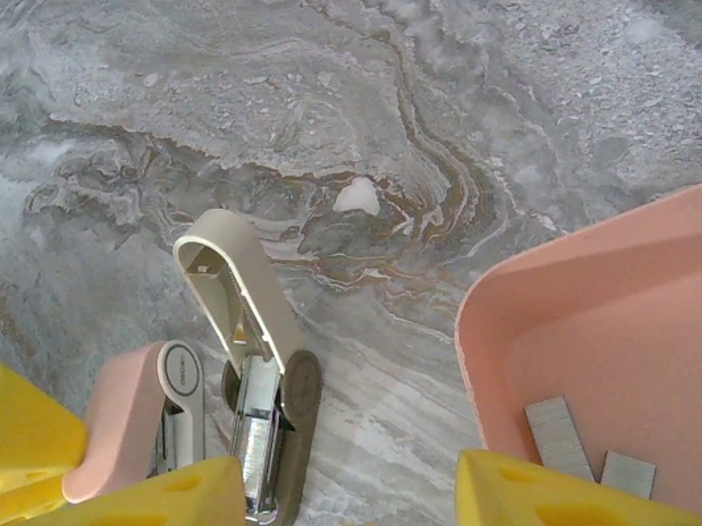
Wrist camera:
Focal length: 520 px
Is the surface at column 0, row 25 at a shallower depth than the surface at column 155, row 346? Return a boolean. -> False
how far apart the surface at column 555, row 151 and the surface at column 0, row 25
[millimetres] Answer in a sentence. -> The straight-line distance between the surface at column 555, row 151 and the surface at column 0, row 25 is 473 millimeters.
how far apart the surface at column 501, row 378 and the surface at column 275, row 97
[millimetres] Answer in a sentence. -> The real-world distance between the surface at column 501, row 378 and the surface at column 275, row 97 is approximately 183 millimeters.
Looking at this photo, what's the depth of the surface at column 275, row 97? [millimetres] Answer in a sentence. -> The camera is separated from the surface at column 275, row 97 by 268 millimeters.
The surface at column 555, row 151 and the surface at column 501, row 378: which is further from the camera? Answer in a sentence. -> Of the surface at column 555, row 151 and the surface at column 501, row 378, the camera is farther from the surface at column 555, row 151.
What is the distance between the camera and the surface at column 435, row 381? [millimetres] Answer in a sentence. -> The camera is separated from the surface at column 435, row 381 by 177 millimeters.
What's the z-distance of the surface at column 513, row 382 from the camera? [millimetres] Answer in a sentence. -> From the viewpoint of this photo, the surface at column 513, row 382 is 164 millimeters away.
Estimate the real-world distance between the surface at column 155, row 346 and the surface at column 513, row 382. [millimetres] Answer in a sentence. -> The surface at column 513, row 382 lies at a distance from the surface at column 155, row 346 of about 132 millimeters.
